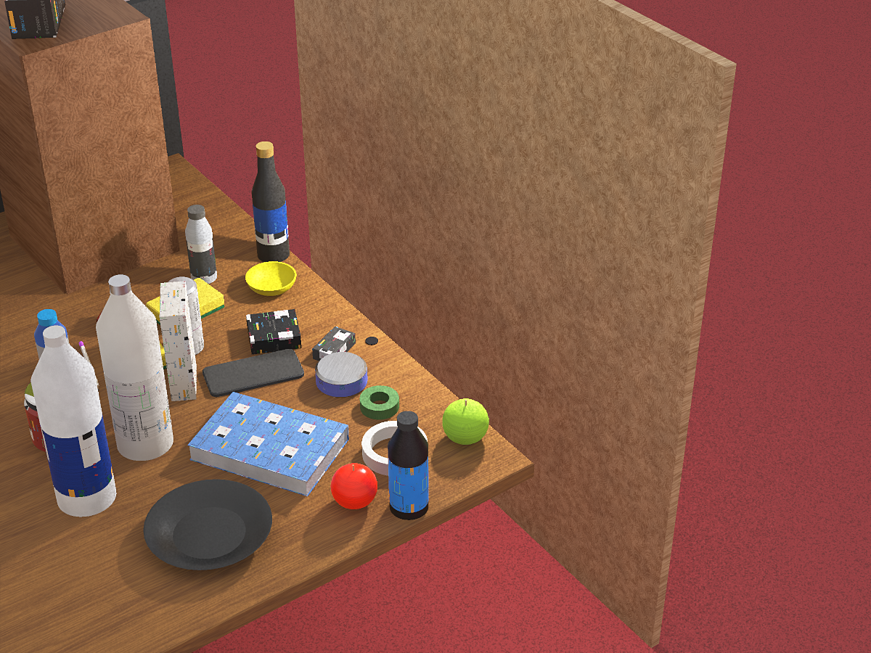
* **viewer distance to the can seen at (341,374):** 2.39 metres
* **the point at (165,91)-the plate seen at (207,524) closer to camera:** the plate seen at (207,524)
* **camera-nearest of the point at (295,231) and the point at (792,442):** the point at (792,442)
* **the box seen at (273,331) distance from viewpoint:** 2.49 metres
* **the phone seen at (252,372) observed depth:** 2.44 metres
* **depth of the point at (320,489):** 2.23 metres
